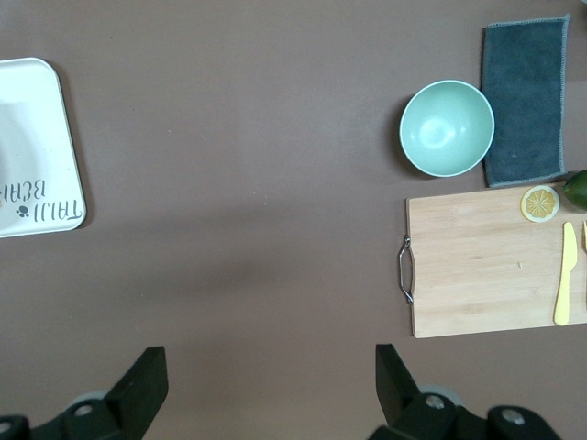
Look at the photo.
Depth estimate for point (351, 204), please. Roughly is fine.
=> Maybe 568 millimeters.
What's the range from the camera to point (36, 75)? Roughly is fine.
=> Around 539 millimeters.
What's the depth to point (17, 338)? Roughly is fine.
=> The depth is 610 millimeters.
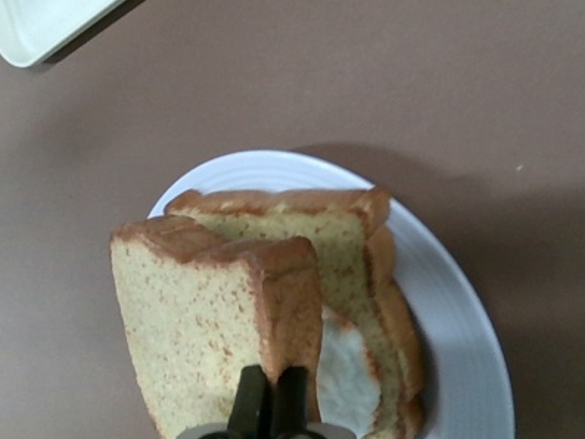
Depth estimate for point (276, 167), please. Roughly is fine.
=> Maybe 253 millimeters.
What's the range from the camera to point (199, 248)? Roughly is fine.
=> Around 192 millimeters.
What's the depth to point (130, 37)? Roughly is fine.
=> The depth is 334 millimeters.
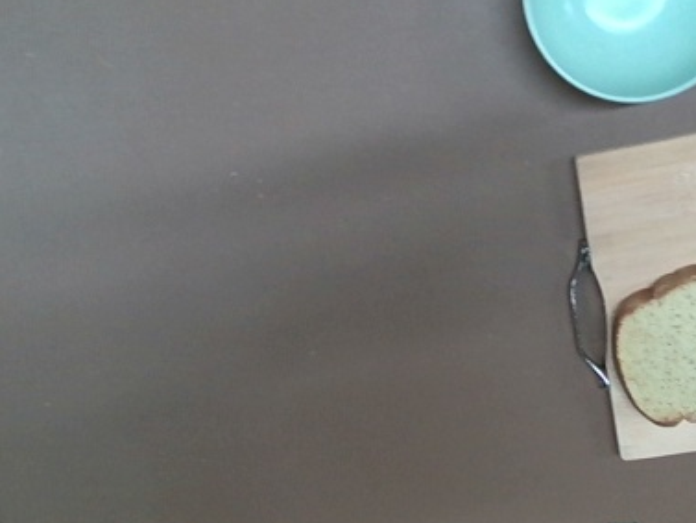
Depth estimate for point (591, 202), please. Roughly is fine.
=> Maybe 472 millimeters.
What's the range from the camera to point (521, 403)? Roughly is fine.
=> Around 534 millimeters.
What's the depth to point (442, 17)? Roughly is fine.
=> The depth is 470 millimeters.
